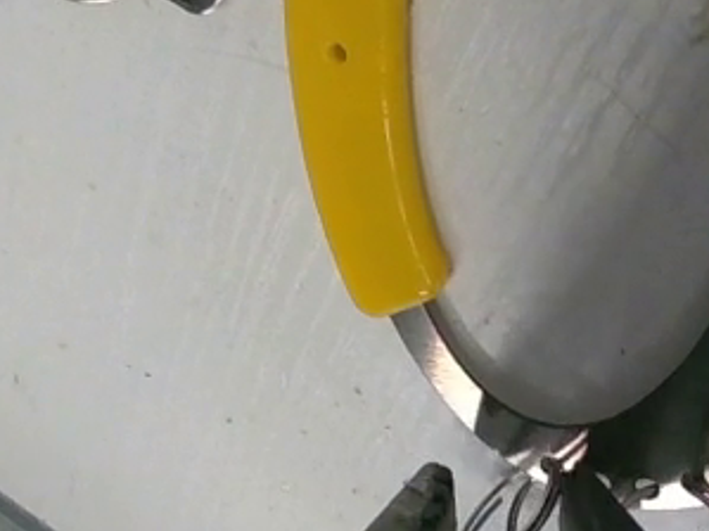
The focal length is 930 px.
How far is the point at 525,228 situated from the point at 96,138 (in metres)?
0.077

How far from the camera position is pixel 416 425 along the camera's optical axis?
16.2 cm

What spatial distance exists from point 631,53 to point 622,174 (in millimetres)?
16

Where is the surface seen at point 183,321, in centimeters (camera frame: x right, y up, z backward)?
(-3.1, -1.1, -17.9)

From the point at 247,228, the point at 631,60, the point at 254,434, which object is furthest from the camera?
the point at 254,434

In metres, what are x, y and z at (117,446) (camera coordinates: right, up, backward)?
(-0.051, -0.040, -0.208)

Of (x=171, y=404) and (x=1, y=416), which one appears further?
(x=1, y=416)

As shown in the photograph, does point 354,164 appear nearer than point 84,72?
Yes

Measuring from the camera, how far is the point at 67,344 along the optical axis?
0.654ft

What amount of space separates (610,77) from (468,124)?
0.022 meters

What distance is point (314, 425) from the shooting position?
0.175 meters

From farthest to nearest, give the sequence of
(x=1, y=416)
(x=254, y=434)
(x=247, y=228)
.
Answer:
(x=1, y=416), (x=254, y=434), (x=247, y=228)

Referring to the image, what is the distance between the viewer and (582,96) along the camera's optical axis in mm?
120

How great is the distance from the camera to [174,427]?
195 millimetres

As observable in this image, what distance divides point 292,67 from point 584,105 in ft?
0.137

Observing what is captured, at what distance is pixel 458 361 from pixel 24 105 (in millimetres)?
87

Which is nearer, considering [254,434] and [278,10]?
[278,10]

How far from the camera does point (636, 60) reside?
0.115 metres

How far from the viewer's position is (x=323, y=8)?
131 millimetres

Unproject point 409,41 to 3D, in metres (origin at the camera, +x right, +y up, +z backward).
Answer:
(0.008, 0.030, -0.130)

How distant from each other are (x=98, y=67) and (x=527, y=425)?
90 mm

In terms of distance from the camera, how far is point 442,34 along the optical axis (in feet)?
0.417

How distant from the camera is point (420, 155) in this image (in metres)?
0.137
